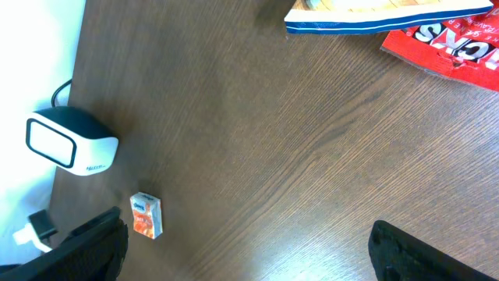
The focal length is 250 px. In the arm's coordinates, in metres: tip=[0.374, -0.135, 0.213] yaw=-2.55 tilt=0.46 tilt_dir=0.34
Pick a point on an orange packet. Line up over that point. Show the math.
Orange packet: at (146, 204)
Spot straight below the gripper: (332, 115)
Offset right in the image ≈ -0.297 m
Offset up in the image ≈ -0.188 m
Image right, in the arm's axes = (cos(yaw), sin(yaw)) = (cos(-2.55), sin(-2.55)) = (-0.830, -0.558)
Image up, in the arm's axes = (-sin(yaw), cos(yaw)) = (0.558, -0.830)
Move = offset right · image right + offset up · image up = -0.297 · (-0.830, -0.558) + (-0.188) · (0.558, -0.830) = (0.142, 0.322) m
New position = tip + move = (0.374, -0.135) + (0.142, 0.322) = (0.516, 0.187) m
Distance to move = √(0.142² + 0.322²) = 0.352 m
Lined up before the move (within 0.02 m)? 0.352 ≥ 0.02, so no
